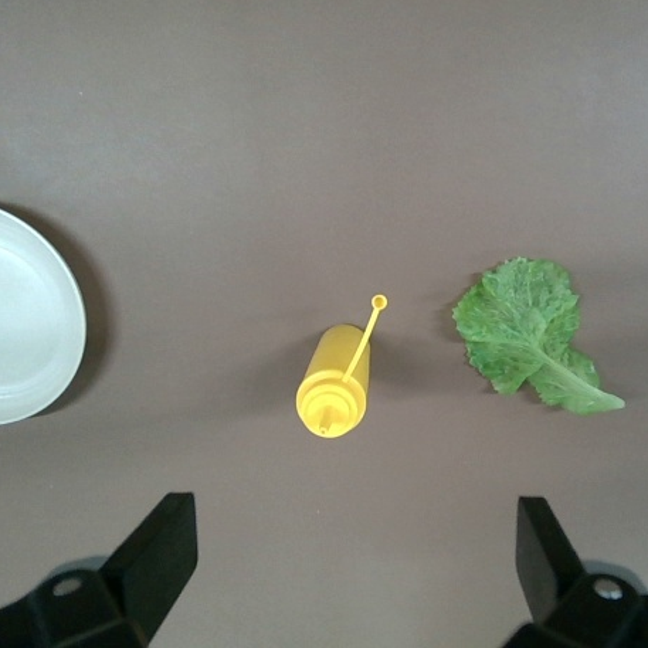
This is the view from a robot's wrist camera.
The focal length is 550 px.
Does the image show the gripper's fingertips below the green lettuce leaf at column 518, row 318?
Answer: Yes.
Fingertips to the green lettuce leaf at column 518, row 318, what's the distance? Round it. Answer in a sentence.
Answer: The Euclidean distance from the gripper fingertips to the green lettuce leaf at column 518, row 318 is 14 inches.
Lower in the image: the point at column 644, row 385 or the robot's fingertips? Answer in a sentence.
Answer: In the image, the robot's fingertips appear lower than the point at column 644, row 385.
